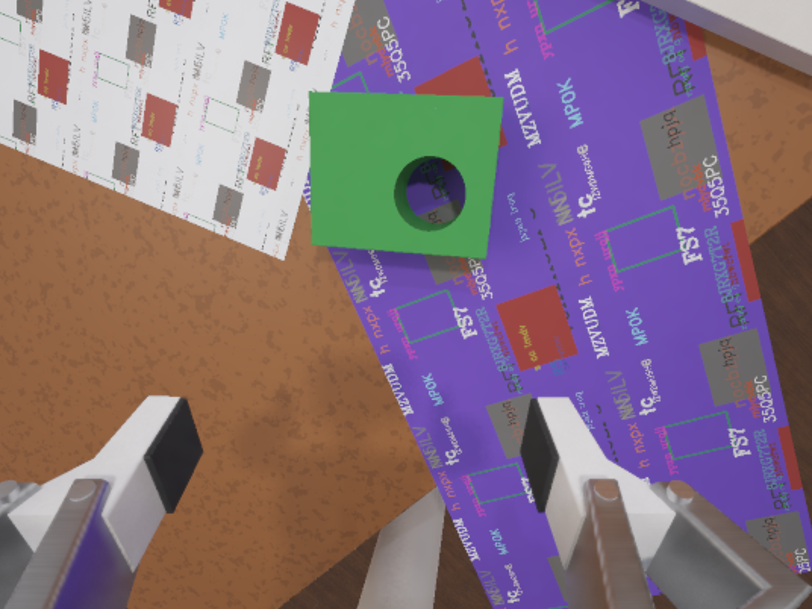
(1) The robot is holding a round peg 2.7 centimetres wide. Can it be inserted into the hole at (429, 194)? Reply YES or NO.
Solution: YES
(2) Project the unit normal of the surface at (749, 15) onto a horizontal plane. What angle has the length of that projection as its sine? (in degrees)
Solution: 1 degree
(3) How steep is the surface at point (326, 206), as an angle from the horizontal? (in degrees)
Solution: 0 degrees
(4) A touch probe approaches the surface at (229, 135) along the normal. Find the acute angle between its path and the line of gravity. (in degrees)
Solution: 0 degrees
